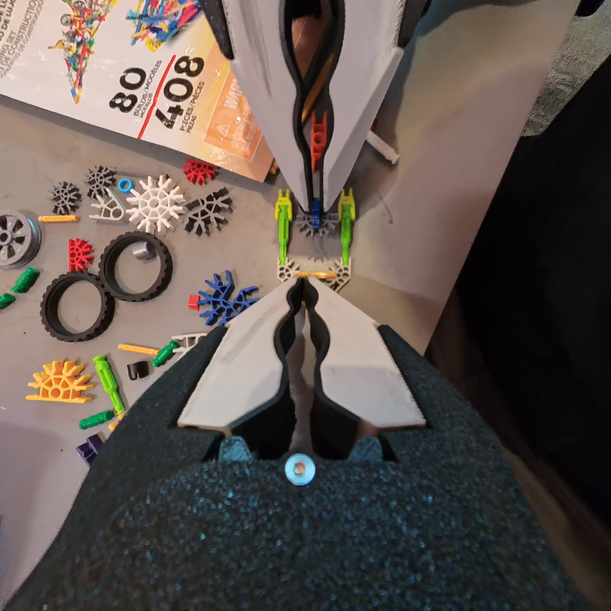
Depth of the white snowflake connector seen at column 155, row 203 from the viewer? 166 mm.
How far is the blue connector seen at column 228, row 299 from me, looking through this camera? 159 mm.
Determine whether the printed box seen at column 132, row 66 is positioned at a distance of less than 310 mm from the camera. Yes.
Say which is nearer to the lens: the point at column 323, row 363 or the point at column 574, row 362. The point at column 323, row 363.
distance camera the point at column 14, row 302 168 mm.
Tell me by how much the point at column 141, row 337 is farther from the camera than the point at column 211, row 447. 101 mm.
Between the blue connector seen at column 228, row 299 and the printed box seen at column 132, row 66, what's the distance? 166 mm.
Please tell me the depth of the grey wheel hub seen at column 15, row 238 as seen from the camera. 168 mm.
